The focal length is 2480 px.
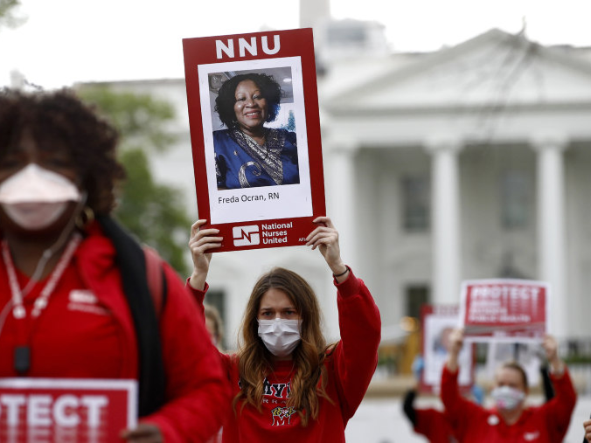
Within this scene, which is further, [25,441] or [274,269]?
[274,269]

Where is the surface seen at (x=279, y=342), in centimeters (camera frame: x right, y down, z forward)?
(-6, 43, 879)

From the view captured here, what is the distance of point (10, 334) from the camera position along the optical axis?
5.62 meters

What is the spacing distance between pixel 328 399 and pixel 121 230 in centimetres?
269

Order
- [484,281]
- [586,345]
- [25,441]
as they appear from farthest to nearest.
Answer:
[586,345], [484,281], [25,441]

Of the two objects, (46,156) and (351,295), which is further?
(351,295)

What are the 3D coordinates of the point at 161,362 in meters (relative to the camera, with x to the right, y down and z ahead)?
(-0.31, 0.33, 5.80)

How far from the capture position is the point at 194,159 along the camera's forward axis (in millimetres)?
8658

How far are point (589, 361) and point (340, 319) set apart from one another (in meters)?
47.9

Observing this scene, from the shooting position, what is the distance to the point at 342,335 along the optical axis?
8460 millimetres

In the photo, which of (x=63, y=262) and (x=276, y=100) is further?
(x=276, y=100)

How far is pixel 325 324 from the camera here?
990 cm

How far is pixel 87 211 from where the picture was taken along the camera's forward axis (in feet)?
19.6

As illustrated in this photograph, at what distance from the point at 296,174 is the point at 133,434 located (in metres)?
3.24

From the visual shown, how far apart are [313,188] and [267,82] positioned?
41 centimetres

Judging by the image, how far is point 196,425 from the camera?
581cm

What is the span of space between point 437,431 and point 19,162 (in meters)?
10.1

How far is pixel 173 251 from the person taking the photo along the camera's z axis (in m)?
76.6

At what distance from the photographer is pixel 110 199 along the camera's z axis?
19.9 feet

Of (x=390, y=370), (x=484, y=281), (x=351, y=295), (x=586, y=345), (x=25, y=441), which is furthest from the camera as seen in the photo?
(x=586, y=345)

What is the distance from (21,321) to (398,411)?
3396 centimetres

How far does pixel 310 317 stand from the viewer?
8937 millimetres

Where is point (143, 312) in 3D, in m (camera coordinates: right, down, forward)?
(-0.35, 0.21, 5.75)
